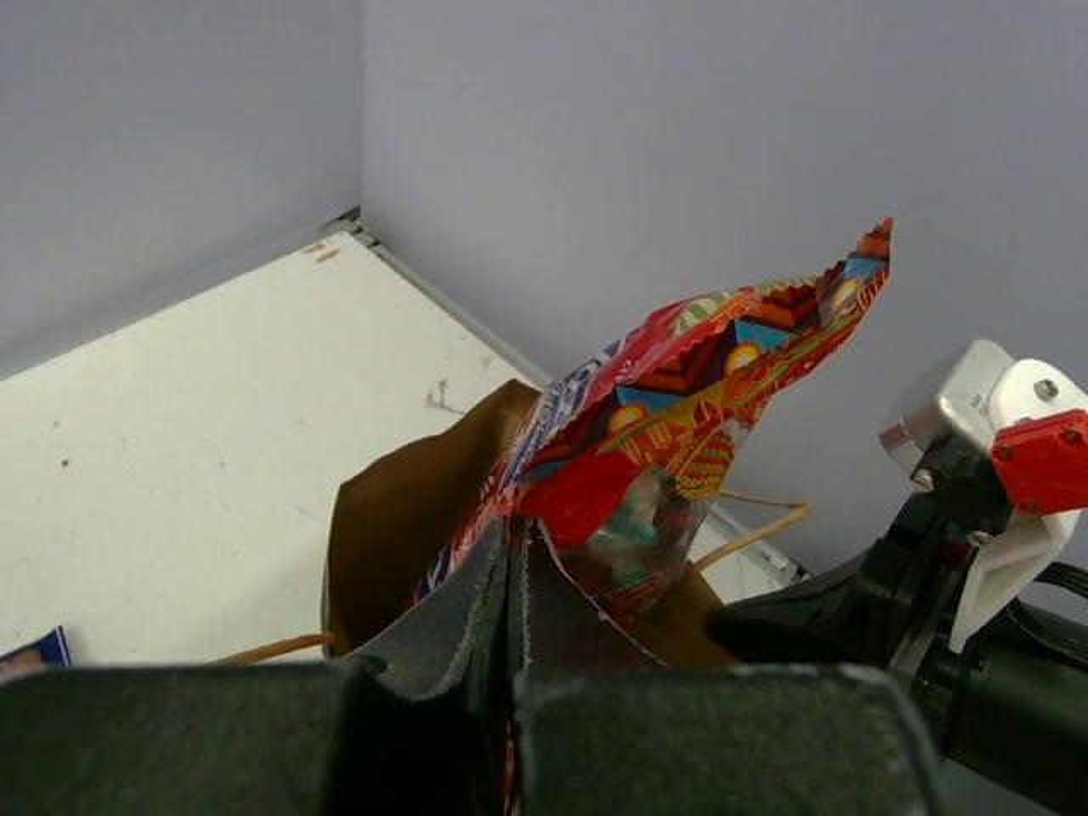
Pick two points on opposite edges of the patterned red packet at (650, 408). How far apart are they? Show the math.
Physical size ≈ 4.2 cm
Endpoints: (587, 363), (729, 465)
Size in pixels = √((729 - 587)² + (465 - 363)²) = 175 px
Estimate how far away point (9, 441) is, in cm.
53.4
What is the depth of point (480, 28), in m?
0.582
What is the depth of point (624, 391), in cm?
13.4
